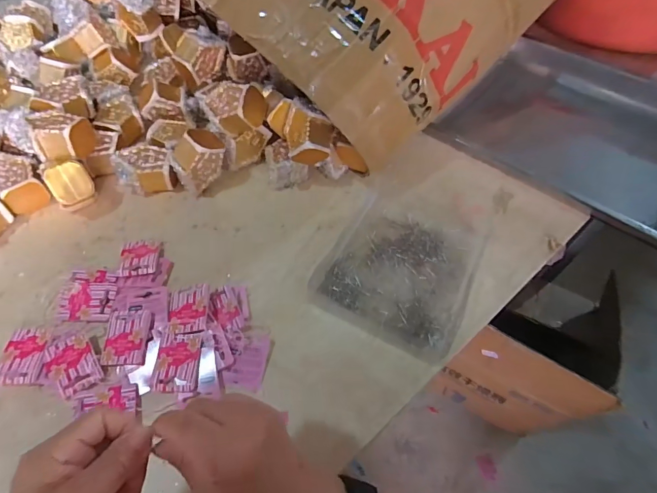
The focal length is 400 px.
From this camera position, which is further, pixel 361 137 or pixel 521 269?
pixel 521 269

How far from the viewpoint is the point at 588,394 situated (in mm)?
966

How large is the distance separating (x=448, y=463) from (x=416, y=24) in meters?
1.27

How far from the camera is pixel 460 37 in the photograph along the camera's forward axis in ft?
1.74

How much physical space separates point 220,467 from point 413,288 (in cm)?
35.4

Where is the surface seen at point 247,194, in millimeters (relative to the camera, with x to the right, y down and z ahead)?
(-125, -81, 610)

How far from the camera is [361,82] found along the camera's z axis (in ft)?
1.58

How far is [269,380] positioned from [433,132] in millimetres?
566

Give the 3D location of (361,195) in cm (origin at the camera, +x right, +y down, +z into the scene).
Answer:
(5.1, -8.0, 62.2)

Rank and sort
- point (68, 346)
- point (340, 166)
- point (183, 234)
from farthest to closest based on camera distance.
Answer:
point (340, 166)
point (183, 234)
point (68, 346)

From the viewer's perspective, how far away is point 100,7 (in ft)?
2.41

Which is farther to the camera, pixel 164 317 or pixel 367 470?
pixel 367 470

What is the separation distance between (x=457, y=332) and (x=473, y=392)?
0.85m

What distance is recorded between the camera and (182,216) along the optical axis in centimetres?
57.6

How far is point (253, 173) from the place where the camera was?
63.5 centimetres

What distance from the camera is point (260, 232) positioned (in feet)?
1.87

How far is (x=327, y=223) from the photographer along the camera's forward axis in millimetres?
582

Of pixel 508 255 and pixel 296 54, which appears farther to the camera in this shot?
pixel 508 255

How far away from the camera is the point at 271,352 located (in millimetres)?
463

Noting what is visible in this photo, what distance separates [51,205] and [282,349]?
1.343 feet

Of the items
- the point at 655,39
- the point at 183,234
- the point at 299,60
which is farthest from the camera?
the point at 655,39

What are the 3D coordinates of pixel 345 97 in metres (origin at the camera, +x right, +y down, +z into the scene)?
(0.020, -0.180, 0.482)

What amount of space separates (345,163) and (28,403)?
49.3 centimetres
